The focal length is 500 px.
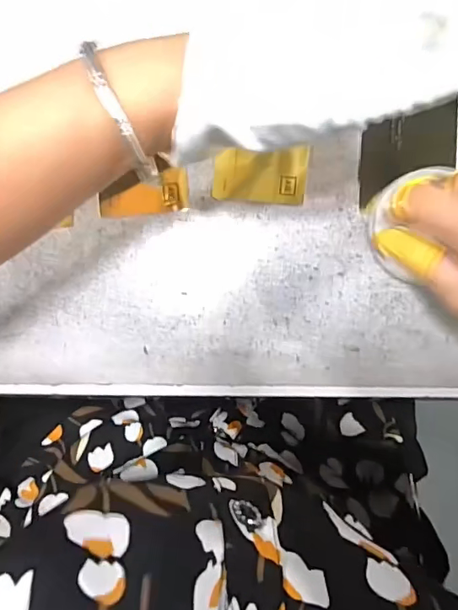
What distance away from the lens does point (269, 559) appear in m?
0.175

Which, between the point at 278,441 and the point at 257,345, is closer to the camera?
the point at 257,345

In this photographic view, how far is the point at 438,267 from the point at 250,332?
0.104m

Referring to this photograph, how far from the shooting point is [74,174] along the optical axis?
17.3 centimetres

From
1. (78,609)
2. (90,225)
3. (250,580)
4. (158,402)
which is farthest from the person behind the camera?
(158,402)

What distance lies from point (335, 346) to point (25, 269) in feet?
0.612

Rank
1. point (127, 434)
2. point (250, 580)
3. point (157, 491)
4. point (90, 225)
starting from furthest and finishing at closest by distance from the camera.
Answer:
point (127, 434) → point (90, 225) → point (157, 491) → point (250, 580)

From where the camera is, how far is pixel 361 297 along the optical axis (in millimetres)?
291

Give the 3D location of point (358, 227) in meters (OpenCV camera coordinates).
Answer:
(0.073, -0.046, 0.292)

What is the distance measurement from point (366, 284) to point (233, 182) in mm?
109

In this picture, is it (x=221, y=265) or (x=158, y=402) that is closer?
(x=221, y=265)

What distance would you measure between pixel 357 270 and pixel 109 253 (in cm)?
14.5

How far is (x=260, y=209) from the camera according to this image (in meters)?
0.291

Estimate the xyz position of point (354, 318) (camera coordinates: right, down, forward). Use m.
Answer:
(0.070, 0.007, 0.291)

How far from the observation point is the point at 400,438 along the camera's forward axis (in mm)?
427

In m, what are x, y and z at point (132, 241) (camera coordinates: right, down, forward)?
(-0.058, -0.038, 0.290)

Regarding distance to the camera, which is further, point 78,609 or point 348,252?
point 348,252

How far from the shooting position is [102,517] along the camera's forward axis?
177 millimetres

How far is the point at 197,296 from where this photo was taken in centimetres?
28.9

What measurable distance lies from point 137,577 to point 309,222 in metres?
0.203

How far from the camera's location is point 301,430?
413 mm

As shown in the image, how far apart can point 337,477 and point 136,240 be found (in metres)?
0.235

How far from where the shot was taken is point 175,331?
29.0cm
